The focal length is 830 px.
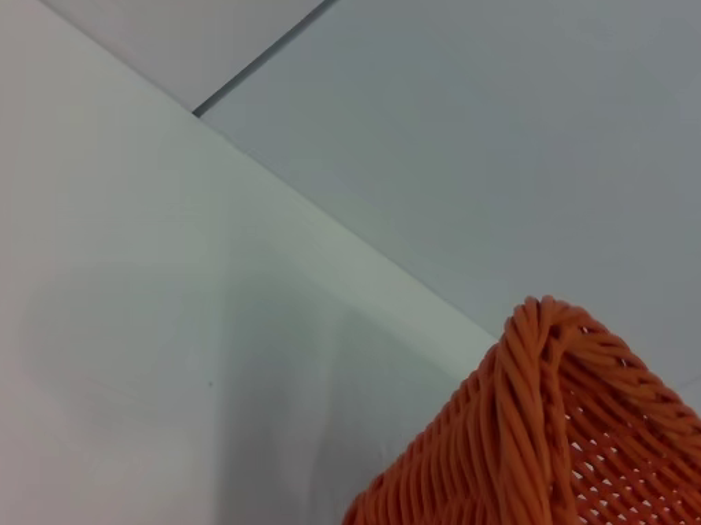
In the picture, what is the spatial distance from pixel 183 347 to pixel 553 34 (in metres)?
0.19

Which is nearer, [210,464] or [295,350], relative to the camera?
[210,464]

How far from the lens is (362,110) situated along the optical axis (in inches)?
14.60

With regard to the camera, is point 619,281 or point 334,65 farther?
point 619,281

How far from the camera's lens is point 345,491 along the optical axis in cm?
32.9

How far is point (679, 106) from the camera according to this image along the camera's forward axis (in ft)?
1.19

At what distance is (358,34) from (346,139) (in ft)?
0.18

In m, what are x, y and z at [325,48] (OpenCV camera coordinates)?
(-0.010, -0.089, 0.349)

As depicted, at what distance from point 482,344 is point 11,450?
0.33 meters

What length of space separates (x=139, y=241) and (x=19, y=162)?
49 mm

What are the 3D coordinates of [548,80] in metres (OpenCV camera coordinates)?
(0.083, -0.077, 0.356)

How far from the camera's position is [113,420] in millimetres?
251

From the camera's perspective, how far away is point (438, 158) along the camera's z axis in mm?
390

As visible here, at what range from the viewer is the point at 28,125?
11.31 inches

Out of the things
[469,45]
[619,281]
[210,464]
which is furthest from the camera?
[619,281]

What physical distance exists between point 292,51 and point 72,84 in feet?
0.30

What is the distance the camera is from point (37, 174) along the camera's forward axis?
0.28 metres

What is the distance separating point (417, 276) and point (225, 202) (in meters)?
0.14

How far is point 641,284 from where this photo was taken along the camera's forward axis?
17.79 inches

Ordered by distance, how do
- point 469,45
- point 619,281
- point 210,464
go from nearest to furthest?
point 210,464 → point 469,45 → point 619,281

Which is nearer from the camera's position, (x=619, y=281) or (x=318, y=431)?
(x=318, y=431)

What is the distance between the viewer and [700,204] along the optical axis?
40.4 cm

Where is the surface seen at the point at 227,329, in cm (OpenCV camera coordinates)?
(-4.7, 2.6, 31.8)
